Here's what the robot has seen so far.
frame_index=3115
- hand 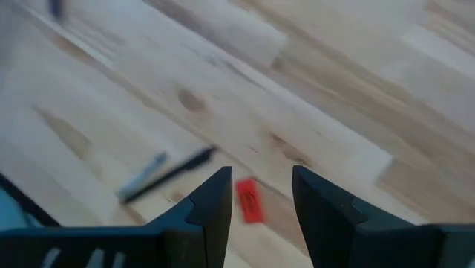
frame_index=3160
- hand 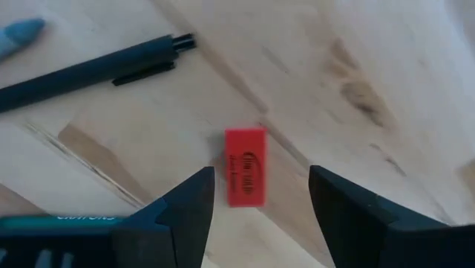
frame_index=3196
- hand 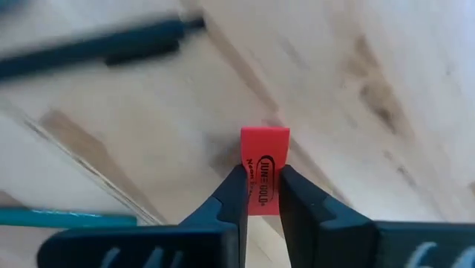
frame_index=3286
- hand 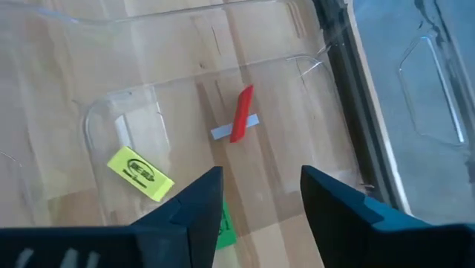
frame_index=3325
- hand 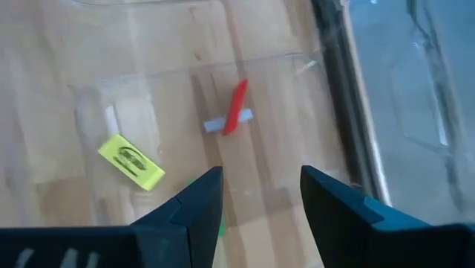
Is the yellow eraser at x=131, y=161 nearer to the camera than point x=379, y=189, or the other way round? Pretty sure it's the yellow eraser at x=131, y=161.
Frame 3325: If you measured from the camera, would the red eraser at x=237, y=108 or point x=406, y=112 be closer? The red eraser at x=237, y=108 is in front.
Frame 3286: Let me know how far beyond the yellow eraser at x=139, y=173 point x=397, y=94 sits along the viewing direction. Looks like 0.070 meters.
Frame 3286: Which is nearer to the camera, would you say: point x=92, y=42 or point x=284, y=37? Point x=92, y=42, by the look of it.
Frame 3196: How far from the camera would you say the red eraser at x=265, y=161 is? It's about 0.101 meters away.
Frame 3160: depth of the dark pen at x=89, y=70 About 0.107 meters.
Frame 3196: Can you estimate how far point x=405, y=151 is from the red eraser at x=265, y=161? It comes to 0.075 meters.
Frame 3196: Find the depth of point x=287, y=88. Depth: 0.104 meters.
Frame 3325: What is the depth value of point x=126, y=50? It's roughly 0.203 meters from the lens.
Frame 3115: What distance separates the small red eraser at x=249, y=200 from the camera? Close to 0.259 meters.
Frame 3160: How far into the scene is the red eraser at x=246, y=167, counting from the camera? Around 0.124 meters.
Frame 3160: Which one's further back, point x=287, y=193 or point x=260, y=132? Point x=287, y=193 is further.
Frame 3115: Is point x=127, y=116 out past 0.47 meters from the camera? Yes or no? no
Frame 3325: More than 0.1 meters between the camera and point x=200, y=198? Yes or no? no
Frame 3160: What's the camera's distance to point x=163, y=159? 0.126 meters, roughly.
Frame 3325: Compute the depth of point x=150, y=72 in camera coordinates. I'd estimate 0.207 meters.
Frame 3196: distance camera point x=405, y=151 Looks like 0.120 meters.
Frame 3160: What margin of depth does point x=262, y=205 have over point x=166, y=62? 0.026 meters more distance.
